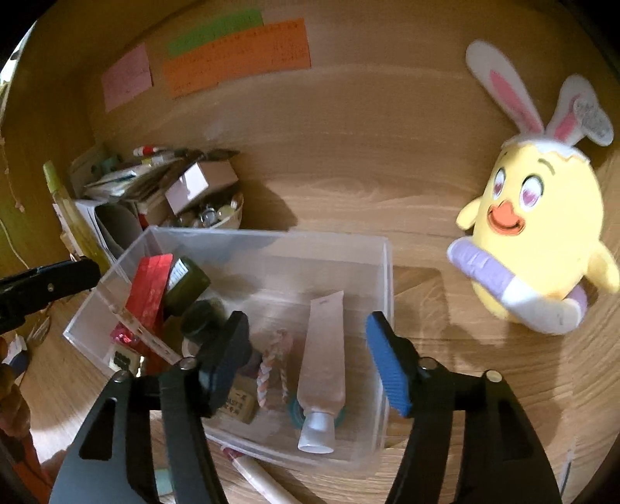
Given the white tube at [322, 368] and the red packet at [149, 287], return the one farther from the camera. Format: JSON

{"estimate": "red packet"}

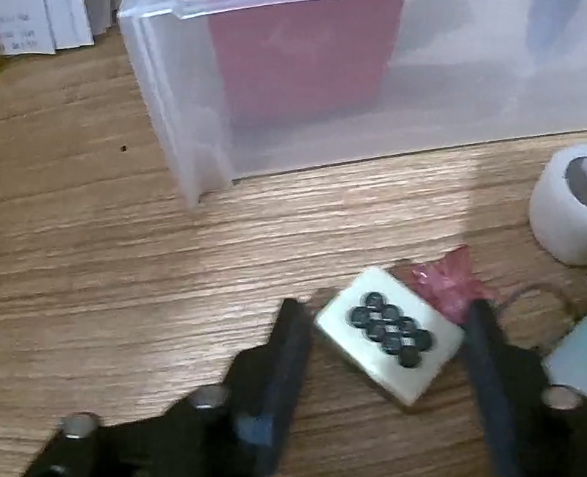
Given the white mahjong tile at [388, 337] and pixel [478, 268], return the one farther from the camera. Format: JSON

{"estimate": "pixel [478, 268]"}

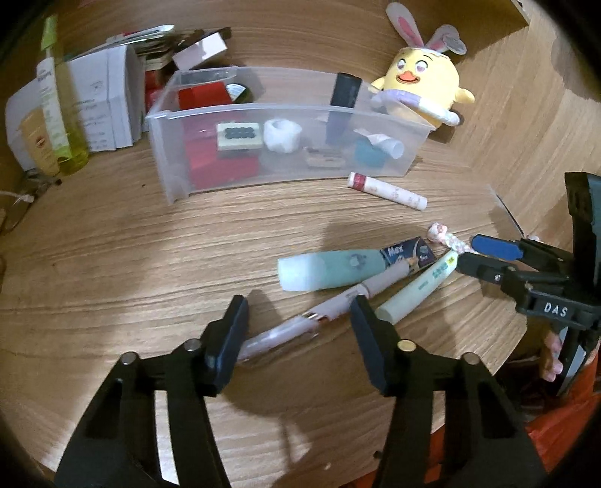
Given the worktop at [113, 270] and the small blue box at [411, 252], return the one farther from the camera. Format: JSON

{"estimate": "small blue box"}

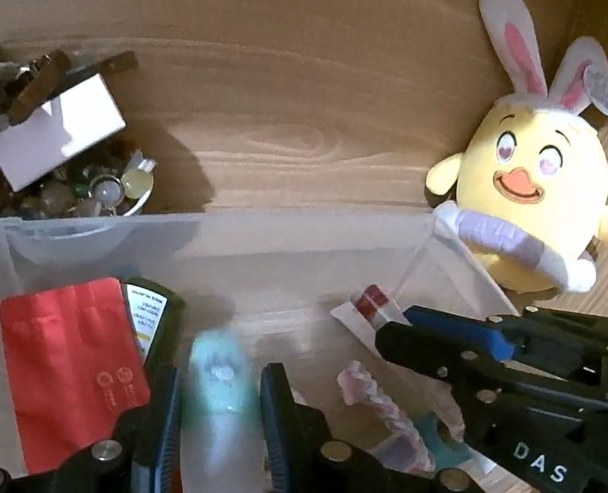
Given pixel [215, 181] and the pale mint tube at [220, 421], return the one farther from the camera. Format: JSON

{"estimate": "pixel [215, 181]"}

